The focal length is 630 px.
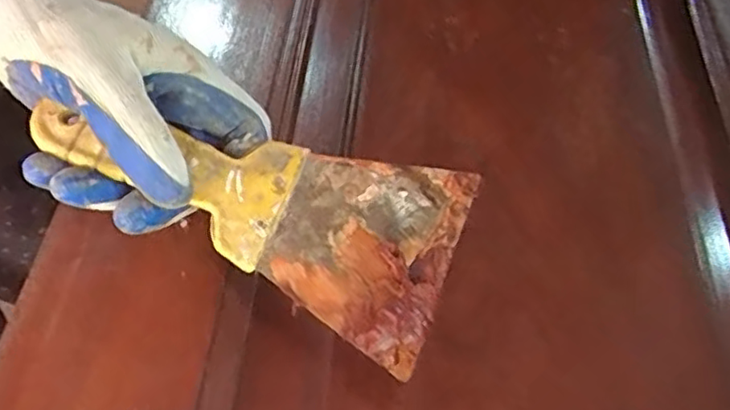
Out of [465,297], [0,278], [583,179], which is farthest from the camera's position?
[0,278]

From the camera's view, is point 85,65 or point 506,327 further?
point 506,327

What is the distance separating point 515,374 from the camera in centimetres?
29.9

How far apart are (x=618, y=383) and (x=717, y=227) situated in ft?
0.391

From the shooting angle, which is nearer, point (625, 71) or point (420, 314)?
point (420, 314)

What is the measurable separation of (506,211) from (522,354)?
8.3cm

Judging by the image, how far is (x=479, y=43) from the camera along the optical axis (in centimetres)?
42.3

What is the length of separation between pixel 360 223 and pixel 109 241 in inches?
4.72

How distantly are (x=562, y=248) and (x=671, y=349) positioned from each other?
2.87 inches

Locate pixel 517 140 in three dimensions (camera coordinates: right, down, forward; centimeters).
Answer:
(9.2, -3.9, 38.2)

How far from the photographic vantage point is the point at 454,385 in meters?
0.293

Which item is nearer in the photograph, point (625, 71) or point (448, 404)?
point (448, 404)

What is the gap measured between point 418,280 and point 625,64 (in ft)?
0.870

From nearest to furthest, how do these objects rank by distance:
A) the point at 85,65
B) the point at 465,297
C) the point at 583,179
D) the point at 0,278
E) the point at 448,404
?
the point at 85,65 → the point at 448,404 → the point at 465,297 → the point at 583,179 → the point at 0,278

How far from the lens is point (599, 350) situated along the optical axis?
0.310 metres

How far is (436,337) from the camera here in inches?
11.96

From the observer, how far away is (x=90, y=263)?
292mm

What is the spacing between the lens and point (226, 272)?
0.986 ft

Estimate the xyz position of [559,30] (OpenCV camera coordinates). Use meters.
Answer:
(0.135, -0.122, 0.439)

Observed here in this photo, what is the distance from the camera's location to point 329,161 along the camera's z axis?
11.55 inches

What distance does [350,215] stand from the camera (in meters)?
0.286

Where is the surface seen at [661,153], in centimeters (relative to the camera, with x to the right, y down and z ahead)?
(18.4, -3.2, 39.2)

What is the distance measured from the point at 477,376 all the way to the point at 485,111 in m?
0.171
